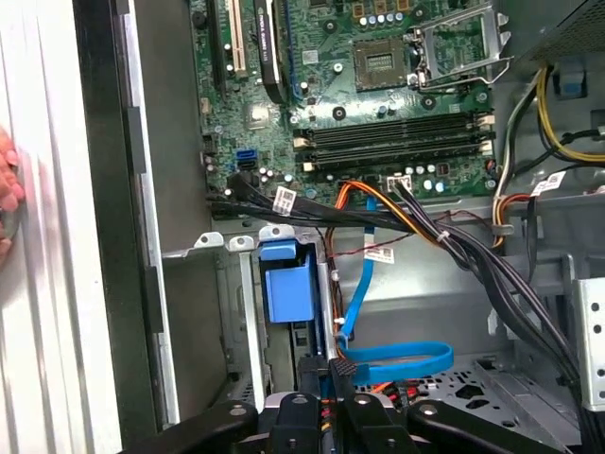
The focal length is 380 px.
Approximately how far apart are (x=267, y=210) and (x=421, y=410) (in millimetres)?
181

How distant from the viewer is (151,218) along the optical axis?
0.178 metres

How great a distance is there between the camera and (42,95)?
1.188 feet

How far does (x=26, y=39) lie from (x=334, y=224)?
1.171 feet

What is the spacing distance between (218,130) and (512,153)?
0.813 ft

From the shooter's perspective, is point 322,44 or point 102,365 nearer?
point 322,44

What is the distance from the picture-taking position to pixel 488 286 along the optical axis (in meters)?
0.228

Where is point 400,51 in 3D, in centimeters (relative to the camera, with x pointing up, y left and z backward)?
(15.1, -8.4, -31.2)

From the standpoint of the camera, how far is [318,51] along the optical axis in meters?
0.320

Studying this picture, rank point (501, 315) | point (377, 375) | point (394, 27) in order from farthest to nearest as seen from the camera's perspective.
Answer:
point (394, 27) > point (501, 315) > point (377, 375)

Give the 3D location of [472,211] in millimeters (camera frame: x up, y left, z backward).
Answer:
(17, -146, -318)

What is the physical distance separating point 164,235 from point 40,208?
0.824ft

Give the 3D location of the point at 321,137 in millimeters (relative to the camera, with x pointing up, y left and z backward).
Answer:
(78, -18, -314)

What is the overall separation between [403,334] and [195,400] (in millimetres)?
187

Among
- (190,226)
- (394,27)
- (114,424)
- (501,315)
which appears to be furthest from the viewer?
(114,424)

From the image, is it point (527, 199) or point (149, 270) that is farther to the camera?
point (527, 199)

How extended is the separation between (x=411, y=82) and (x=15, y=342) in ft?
1.469

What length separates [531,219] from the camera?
246 millimetres

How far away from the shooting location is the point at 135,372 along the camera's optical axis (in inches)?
6.85

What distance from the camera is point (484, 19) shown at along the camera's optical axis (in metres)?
0.293

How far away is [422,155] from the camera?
0.302 meters

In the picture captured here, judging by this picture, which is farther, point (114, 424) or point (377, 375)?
point (114, 424)

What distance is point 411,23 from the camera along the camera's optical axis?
0.313 meters
